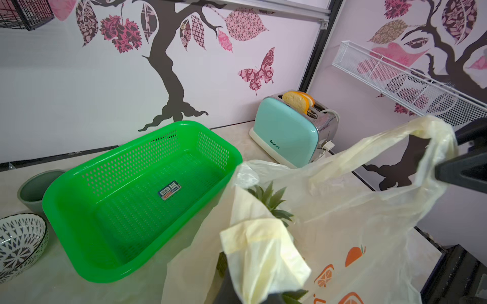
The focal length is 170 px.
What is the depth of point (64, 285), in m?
0.307
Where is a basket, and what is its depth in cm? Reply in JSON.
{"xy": [120, 203], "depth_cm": 42.2}
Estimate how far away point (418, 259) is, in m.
0.459
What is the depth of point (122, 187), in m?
0.451
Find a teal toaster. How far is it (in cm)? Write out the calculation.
Position in the image: (293, 135)
Edge pixels: (256, 116), (332, 145)
Span in the image = sqrt((332 - 256)^2 + (145 - 116)^2) = 81 px
Actual span ≈ 27.6 cm
Depth = focal length * actual span / span in the image = 170 * 27.6 / 81 = 57.9 cm
